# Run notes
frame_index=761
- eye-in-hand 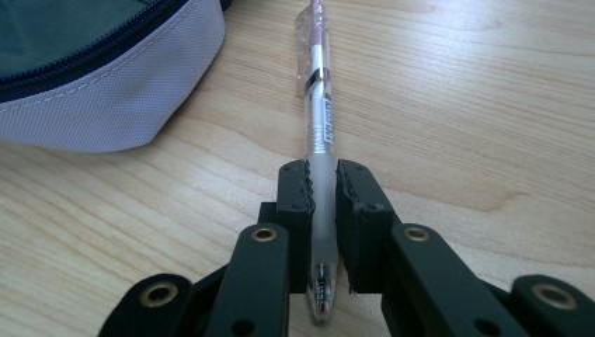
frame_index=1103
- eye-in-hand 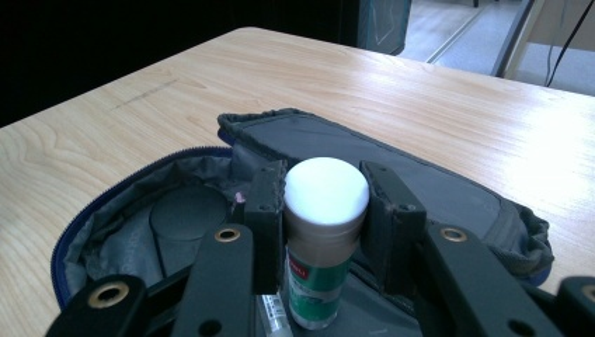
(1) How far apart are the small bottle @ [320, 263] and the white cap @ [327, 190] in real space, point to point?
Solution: 2.2 cm
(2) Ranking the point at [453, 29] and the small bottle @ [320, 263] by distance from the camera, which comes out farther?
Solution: the point at [453, 29]
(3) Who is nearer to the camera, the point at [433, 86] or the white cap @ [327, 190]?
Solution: the white cap @ [327, 190]
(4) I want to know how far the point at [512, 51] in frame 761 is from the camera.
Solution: 14.9 cm
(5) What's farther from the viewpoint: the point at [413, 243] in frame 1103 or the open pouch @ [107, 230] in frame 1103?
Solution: the open pouch @ [107, 230] in frame 1103
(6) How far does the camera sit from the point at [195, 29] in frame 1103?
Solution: 108.8 cm
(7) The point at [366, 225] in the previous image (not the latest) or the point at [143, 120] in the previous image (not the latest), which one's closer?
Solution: the point at [366, 225] in the previous image (not the latest)
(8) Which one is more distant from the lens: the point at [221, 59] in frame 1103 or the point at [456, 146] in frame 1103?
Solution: the point at [221, 59] in frame 1103
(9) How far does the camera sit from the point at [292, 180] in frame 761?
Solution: 8.8 cm
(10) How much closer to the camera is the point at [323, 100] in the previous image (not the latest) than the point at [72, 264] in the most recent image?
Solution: 4.6 cm
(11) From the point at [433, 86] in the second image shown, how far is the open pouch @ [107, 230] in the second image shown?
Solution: 33.2 cm
